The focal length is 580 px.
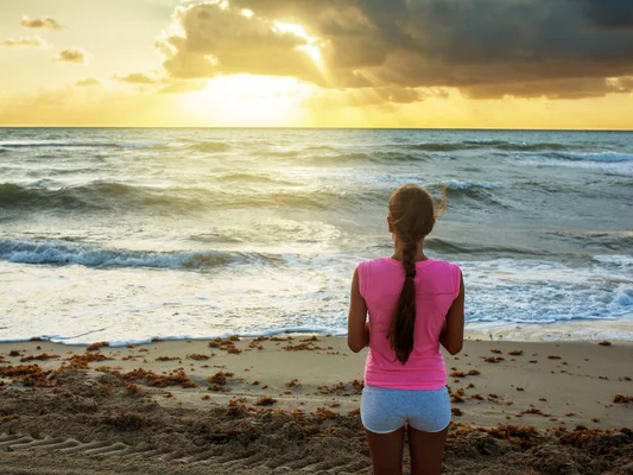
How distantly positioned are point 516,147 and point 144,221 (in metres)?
40.7

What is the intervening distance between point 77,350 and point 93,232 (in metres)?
9.88

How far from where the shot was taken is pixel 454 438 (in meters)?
4.39

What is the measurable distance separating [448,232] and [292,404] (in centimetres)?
1255

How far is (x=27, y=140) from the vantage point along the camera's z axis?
60.4m

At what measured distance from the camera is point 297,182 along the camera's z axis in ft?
89.6

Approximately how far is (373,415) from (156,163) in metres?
35.2

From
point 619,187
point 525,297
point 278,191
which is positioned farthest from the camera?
point 619,187

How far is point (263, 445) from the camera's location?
14.1ft

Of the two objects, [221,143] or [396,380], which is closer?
[396,380]

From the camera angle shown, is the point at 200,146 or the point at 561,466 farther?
the point at 200,146

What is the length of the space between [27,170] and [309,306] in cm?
2734

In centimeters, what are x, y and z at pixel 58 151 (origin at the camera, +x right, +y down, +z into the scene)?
(-2017, -674, 4456)

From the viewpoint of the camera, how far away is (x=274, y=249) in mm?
13621

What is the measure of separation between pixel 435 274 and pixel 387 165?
34.7m

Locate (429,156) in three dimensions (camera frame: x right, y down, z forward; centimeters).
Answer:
(835, -603, 4284)

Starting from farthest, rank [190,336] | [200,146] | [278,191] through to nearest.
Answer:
[200,146] → [278,191] → [190,336]

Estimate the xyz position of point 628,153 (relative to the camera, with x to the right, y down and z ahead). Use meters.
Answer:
(27.15, -7.28, 50.69)

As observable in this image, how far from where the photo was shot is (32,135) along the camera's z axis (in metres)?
72.7

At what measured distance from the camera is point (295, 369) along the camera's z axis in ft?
20.9

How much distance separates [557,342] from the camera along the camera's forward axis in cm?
749

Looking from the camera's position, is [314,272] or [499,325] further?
[314,272]

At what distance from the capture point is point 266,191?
24.1 meters
